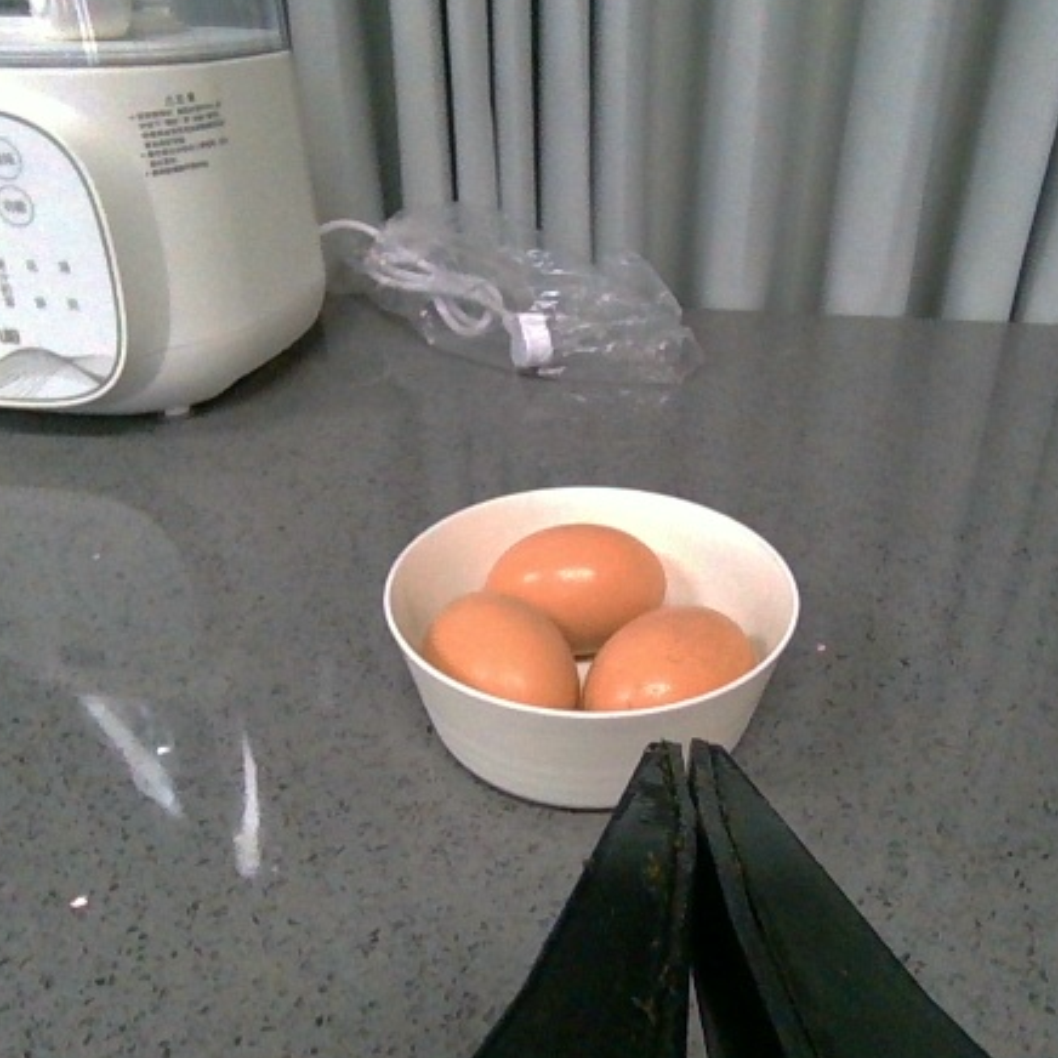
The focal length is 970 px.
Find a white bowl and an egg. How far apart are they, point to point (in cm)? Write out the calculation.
White bowl: pixel (547, 755), depth ≈ 24.5 cm
Egg: pixel (683, 651), depth ≈ 25.5 cm
Offset across the image ≈ 4.4 cm
Depth offset = 25.5 − 24.5 = 1.0 cm
Straight-line distance = √(offset across the image² + depth offset²) = √(4.4² + 1.0²) = 4.5 cm
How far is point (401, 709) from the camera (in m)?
0.303
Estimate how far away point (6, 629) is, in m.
0.338
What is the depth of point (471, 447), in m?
0.472
